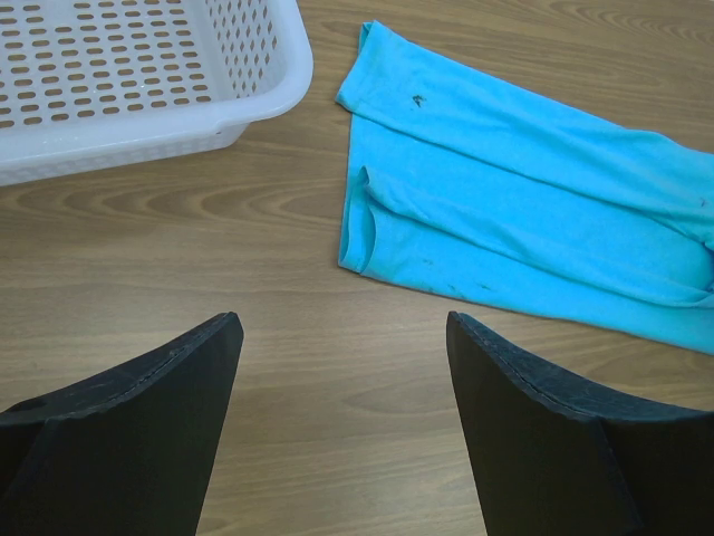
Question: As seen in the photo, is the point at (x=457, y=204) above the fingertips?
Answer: yes

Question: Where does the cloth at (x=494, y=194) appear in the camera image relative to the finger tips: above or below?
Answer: above

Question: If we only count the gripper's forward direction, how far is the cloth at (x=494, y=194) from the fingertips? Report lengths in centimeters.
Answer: approx. 21.3cm

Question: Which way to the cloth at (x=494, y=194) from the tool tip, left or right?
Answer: right

